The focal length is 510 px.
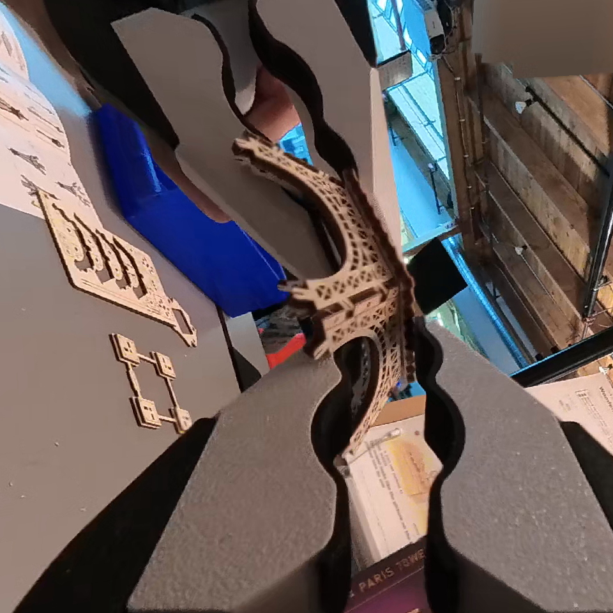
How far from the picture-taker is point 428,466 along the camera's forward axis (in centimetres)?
55.6

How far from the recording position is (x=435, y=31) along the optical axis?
5.191m

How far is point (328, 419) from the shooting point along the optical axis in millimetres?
98

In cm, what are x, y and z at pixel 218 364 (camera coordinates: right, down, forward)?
(-10.4, 8.1, 67.7)

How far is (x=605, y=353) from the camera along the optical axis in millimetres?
940

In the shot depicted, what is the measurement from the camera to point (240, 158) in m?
0.152

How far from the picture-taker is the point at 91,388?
0.391 meters

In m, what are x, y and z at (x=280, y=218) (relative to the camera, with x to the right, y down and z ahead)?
(-0.006, -0.024, 0.156)

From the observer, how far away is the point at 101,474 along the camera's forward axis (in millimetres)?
347

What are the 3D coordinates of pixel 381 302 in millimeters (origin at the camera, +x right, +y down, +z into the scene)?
(20, 0, 129)

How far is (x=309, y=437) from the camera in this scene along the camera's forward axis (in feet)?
0.290

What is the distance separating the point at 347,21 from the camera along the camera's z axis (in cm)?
17.1
